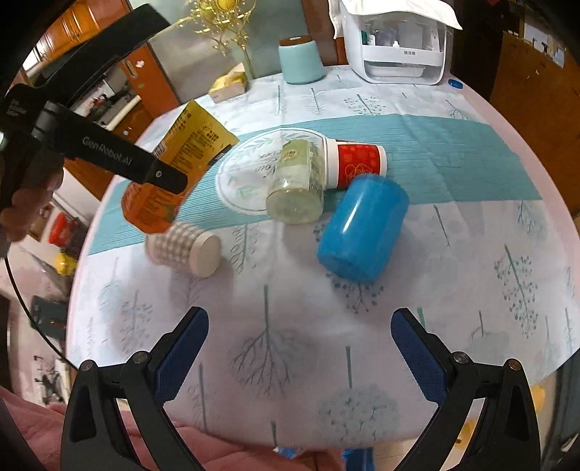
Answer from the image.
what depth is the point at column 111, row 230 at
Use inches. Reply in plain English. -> Roughly 17 in from the viewpoint.
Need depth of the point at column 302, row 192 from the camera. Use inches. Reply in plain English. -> 11 in.
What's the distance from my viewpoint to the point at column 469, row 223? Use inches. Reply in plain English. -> Its depth is about 11 in.
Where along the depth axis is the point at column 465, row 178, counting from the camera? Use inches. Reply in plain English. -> 12 in, roughly.
